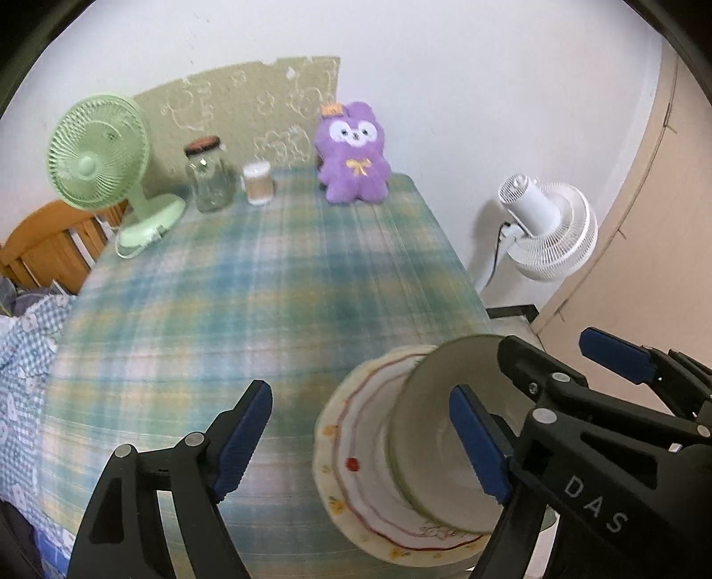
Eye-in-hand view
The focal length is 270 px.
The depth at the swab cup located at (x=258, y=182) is 43.5 centimetres.
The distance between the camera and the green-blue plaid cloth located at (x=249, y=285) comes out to 35.2 centimetres.
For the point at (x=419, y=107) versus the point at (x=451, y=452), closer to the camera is the point at (x=451, y=452).
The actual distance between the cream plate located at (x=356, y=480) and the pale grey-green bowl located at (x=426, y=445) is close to 8.2 centimetres.
